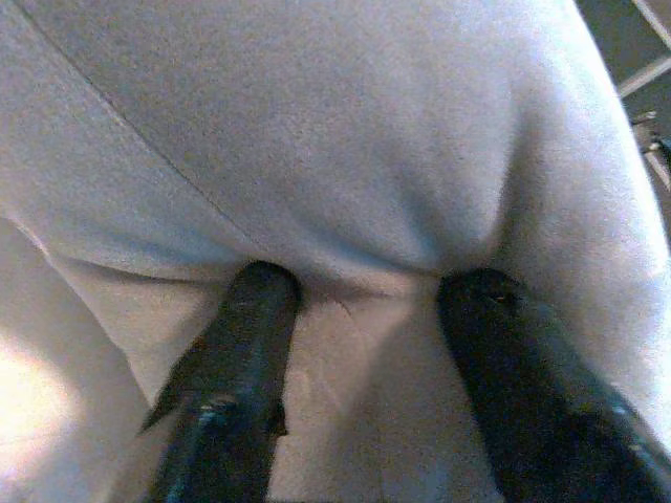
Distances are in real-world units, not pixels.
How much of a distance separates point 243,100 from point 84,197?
0.03m

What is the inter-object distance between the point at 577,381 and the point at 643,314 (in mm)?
28

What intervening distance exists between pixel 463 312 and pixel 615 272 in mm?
28

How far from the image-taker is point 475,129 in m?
0.07

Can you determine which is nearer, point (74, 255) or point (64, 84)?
point (64, 84)

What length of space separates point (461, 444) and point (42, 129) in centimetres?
8.9

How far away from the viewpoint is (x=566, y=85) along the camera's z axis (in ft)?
0.22

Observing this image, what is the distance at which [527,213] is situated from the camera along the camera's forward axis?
77mm

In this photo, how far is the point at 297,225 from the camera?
78 millimetres

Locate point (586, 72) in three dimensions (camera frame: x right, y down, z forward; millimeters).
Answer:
(40, -29, 69)

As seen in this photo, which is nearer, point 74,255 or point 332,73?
point 332,73

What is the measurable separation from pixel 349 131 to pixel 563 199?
40mm

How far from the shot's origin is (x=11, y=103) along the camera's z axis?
61mm

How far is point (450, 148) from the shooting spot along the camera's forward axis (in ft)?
0.23

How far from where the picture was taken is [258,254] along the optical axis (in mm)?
85

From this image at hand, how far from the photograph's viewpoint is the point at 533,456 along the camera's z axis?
6.3cm

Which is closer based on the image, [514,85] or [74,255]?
[514,85]

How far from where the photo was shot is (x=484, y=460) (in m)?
0.08

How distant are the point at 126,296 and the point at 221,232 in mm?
36

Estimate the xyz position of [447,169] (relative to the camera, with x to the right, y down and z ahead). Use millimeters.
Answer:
(18, -14, 71)

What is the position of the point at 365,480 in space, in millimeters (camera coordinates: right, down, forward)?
(5, 44, 83)
